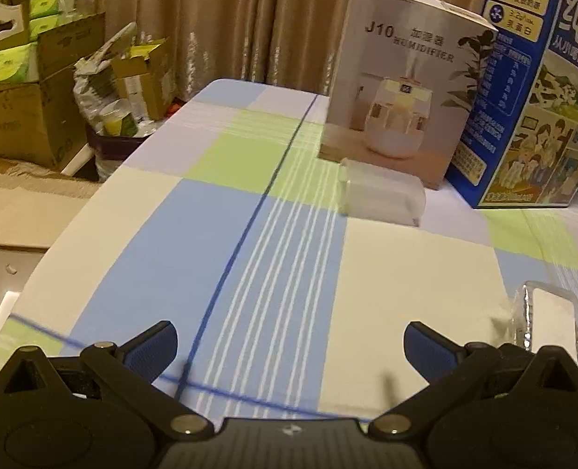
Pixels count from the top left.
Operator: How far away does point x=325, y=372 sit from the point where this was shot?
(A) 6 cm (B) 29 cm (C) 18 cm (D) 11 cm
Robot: (C) 18 cm
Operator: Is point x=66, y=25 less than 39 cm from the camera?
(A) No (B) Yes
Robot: (A) No
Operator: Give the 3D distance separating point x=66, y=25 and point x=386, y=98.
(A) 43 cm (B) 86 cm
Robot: (B) 86 cm
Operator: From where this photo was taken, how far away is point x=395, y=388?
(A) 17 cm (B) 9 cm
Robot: (A) 17 cm
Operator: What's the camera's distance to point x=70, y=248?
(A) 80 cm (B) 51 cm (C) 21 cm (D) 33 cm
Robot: (C) 21 cm
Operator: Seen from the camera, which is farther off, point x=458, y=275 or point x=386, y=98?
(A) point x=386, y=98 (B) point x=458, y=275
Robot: (A) point x=386, y=98
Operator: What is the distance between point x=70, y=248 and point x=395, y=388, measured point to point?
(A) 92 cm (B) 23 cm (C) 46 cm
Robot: (B) 23 cm
